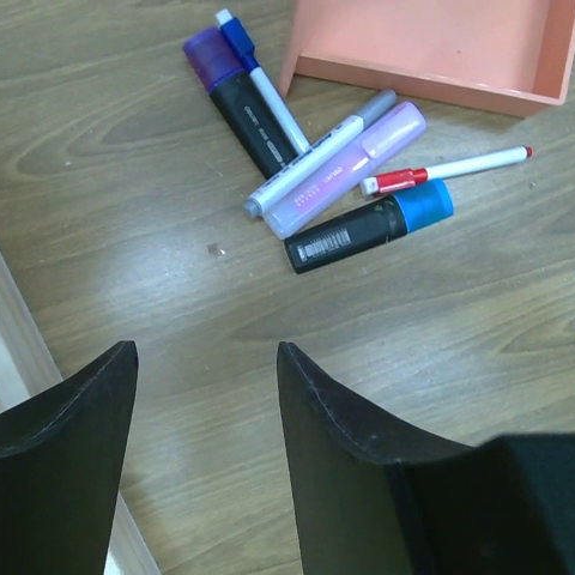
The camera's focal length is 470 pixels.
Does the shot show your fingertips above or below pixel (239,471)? above
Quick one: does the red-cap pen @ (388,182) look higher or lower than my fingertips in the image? higher
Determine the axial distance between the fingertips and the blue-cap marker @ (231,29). 8.9 inches
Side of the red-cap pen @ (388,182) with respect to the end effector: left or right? right
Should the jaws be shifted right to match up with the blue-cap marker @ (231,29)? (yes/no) yes
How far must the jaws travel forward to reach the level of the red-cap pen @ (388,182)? 6.2 inches
